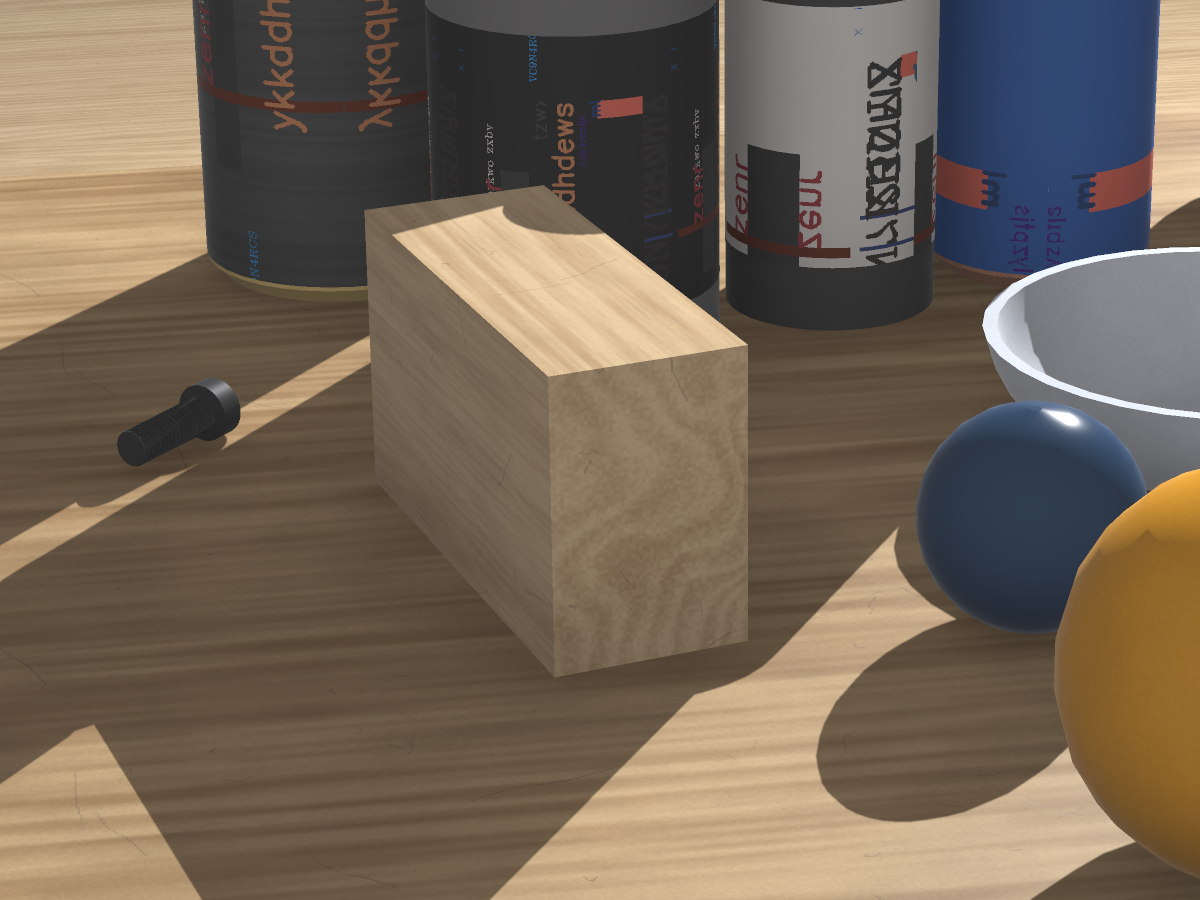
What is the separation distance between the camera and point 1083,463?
0.641 meters

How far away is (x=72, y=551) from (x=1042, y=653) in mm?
192

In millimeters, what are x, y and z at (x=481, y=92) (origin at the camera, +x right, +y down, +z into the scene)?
(-25, -76, 765)

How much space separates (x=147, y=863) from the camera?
58.7 centimetres

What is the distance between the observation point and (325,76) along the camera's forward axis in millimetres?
811

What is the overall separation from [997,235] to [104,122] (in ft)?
10.141

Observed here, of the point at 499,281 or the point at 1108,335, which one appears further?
the point at 1108,335

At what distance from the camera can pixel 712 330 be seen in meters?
0.647

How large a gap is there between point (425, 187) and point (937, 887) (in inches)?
11.82

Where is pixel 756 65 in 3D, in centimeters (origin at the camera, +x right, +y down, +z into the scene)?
(3.5, -8.5, 79.7)

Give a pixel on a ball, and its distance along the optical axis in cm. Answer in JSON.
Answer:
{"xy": [1021, 509], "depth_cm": 63.8}

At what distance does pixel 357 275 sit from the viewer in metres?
0.829

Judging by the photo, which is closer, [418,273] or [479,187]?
[418,273]

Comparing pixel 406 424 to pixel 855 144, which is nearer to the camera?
pixel 406 424

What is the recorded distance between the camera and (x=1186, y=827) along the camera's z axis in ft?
1.801

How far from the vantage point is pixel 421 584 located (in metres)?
0.687

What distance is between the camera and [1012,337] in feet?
2.438

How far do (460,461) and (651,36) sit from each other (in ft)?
0.409
